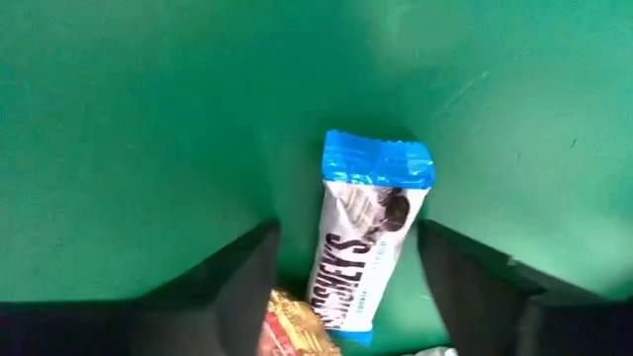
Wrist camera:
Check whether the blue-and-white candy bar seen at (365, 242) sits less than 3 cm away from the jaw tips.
Yes

